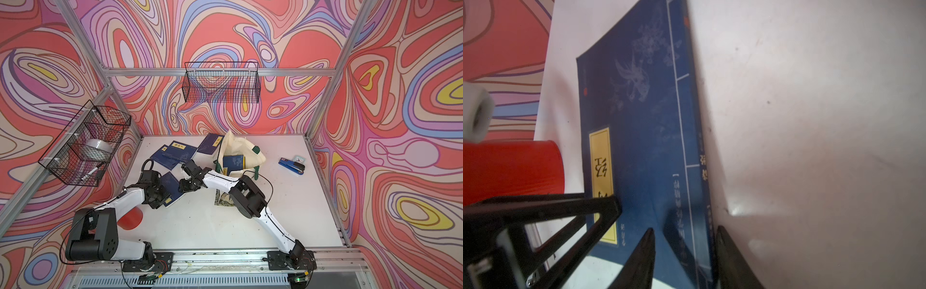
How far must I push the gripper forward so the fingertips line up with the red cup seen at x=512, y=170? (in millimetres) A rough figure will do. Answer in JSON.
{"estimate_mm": 93}
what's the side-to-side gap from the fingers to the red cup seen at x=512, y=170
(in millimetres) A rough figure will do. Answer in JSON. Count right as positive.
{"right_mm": -207}
